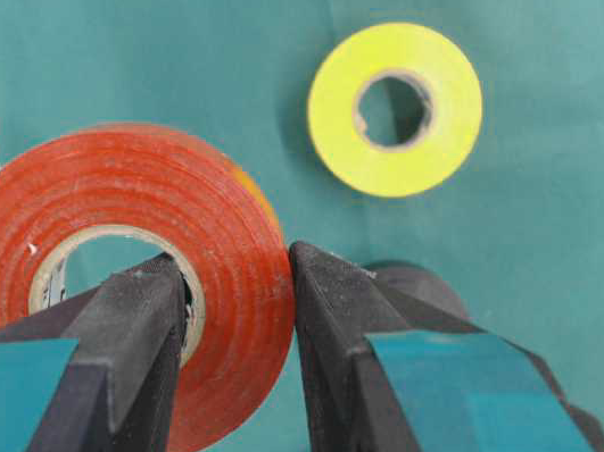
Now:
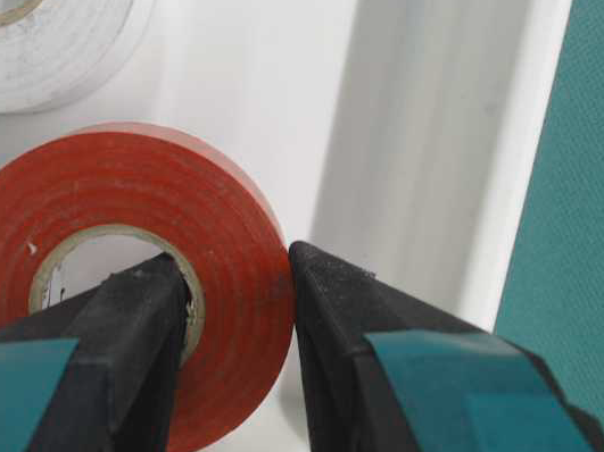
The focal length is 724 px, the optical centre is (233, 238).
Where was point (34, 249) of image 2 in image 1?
moved
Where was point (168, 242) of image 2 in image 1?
moved
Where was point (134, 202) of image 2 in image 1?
moved
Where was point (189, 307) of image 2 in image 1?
moved
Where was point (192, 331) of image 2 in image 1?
moved
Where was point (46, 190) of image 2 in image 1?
moved
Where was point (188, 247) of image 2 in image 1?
moved
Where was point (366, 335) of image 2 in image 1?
on the gripper
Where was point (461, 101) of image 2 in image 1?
hidden
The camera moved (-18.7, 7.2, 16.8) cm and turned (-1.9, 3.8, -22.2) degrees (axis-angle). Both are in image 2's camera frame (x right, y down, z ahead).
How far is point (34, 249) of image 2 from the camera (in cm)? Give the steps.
Same point in image 1: it moved, so can't triangulate
Depth ≈ 13.2 cm
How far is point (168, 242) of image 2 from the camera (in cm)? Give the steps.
Same point in image 1: it moved, so can't triangulate
Depth ≈ 13.2 cm
